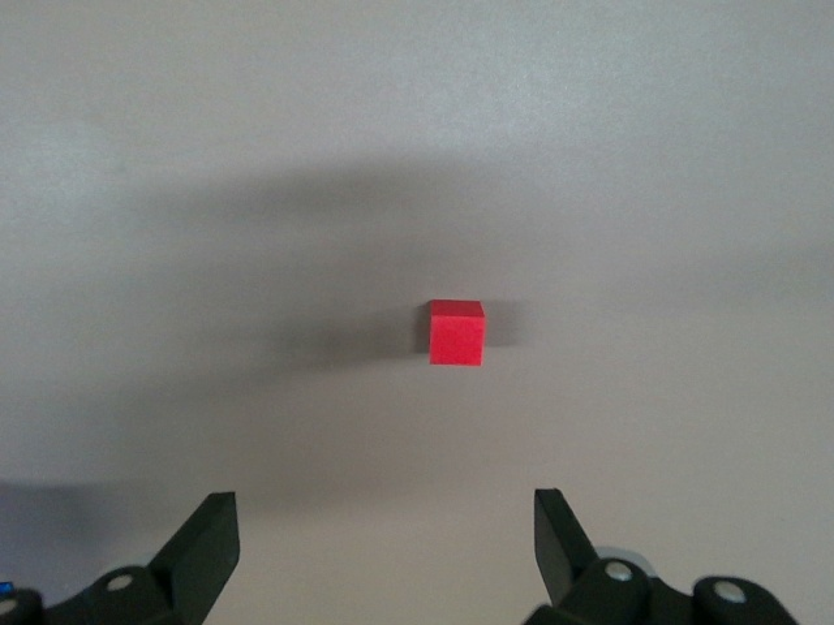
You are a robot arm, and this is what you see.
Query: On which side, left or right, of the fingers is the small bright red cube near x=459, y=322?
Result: In this image, the small bright red cube near x=459, y=322 sits on the gripper's right.
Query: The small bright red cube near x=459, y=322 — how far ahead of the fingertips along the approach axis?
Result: The axial distance from the jaws to the small bright red cube near x=459, y=322 is 17.0 centimetres.
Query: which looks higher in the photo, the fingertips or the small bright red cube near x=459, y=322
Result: The small bright red cube near x=459, y=322 is higher in the photo.
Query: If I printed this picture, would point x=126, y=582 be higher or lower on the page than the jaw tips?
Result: Point x=126, y=582 is lower in the picture.
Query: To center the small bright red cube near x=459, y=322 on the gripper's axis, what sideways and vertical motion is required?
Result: The alignment correction needed for the small bright red cube near x=459, y=322 in gripper coordinates is 3.8 centimetres right and 3.5 centimetres up.
